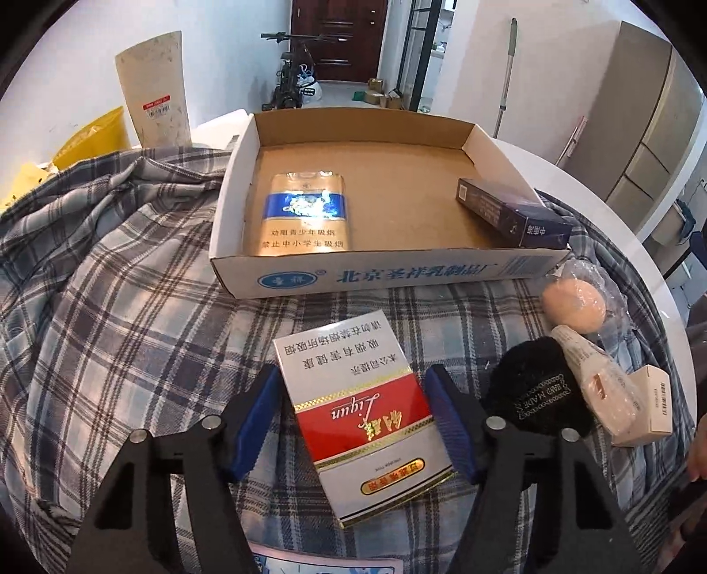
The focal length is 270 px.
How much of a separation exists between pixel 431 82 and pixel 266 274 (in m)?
2.600

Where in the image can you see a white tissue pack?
(596, 379)

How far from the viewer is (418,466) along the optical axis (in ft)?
0.294

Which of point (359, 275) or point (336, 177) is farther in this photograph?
point (336, 177)

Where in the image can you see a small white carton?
(650, 405)

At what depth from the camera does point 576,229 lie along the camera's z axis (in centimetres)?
20.2

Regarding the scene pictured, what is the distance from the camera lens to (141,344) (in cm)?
12.9

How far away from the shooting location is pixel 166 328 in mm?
137

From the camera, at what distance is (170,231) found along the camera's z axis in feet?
0.582

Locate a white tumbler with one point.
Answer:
(154,92)

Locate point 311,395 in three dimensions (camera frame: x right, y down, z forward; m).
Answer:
(-0.016, 0.038, 0.100)

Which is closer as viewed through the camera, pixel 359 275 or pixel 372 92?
pixel 359 275

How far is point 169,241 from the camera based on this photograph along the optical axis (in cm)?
16.2

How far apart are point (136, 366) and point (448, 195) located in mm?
271

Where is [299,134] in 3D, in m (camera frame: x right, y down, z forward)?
(-0.054, -0.162, 0.231)

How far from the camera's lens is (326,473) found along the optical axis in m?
0.085

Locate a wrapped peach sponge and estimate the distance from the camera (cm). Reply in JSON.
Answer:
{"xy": [574, 304], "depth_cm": 13.5}

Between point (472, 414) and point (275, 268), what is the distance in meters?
0.107

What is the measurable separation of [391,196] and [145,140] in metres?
0.294

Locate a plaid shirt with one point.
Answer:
(110, 309)

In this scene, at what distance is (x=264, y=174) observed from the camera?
0.691 ft

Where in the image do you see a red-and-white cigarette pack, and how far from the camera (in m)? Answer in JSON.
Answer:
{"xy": [366, 419], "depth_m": 0.098}

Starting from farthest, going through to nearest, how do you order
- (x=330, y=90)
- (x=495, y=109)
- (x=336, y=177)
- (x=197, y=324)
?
(x=330, y=90), (x=495, y=109), (x=336, y=177), (x=197, y=324)
